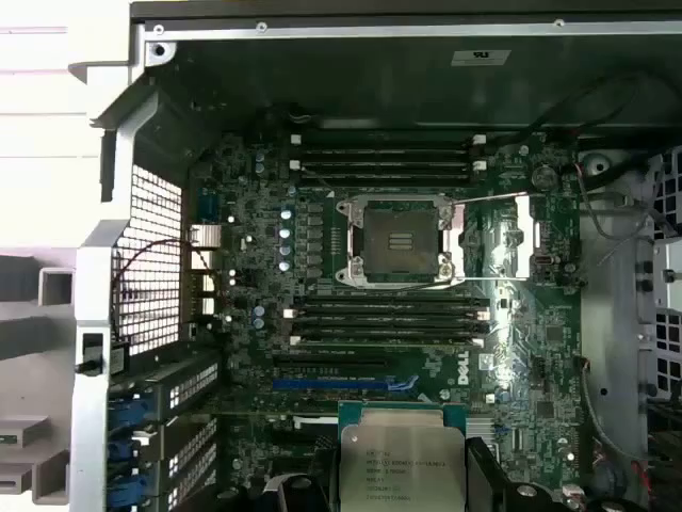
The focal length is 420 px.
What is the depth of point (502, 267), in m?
0.331
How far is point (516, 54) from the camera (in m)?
0.226
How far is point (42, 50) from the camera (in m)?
0.374
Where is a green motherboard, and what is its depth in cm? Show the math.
Location: (401, 266)
Edge pixels: (194, 312), (579, 308)
Size in the image = √((579 − 194)² + (312 − 308)²) = 385 px
True size ≈ 30.0 cm
Depth = focal length × true size / size in the image = 420 × 30.0 / 385 = 32.7 cm
